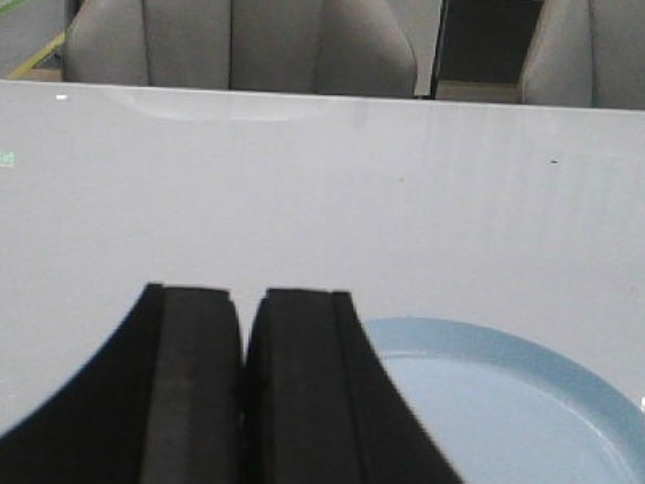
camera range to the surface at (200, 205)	62.2 centimetres
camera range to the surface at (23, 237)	55.1 centimetres
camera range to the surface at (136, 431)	8.3 centimetres
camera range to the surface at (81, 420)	8.2 centimetres
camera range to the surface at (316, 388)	9.3 centimetres
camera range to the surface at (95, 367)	9.3 centimetres
